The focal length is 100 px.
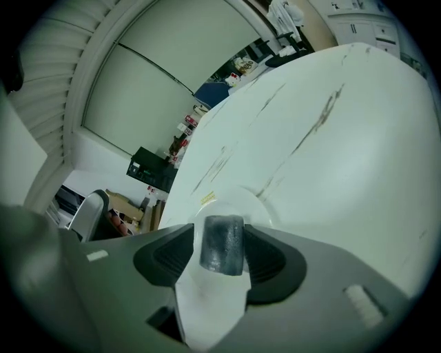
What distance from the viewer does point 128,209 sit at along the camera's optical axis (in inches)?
107.71

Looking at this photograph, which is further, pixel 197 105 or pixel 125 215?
pixel 125 215

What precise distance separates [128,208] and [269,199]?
4123 millimetres

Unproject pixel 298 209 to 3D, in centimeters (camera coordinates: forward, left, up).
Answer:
(8.8, -8.2, -3.5)

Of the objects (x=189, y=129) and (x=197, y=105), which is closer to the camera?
(x=197, y=105)

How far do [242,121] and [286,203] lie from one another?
0.679 ft

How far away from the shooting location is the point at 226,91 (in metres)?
1.070

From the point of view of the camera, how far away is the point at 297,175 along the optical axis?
0.337ft

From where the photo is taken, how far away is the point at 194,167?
11.60 inches

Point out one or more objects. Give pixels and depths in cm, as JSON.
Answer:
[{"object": "white plate", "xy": [257, 201], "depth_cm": 12.0}]

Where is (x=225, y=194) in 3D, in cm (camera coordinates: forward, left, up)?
(16.1, -1.1, -2.9)

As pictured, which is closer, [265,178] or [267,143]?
[265,178]

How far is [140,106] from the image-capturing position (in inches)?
57.50

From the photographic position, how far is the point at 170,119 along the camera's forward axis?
5.941 ft

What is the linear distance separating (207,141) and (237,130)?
0.374 feet

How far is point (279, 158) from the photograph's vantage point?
0.127 meters

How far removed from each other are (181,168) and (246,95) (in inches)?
13.37

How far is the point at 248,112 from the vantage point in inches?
8.94
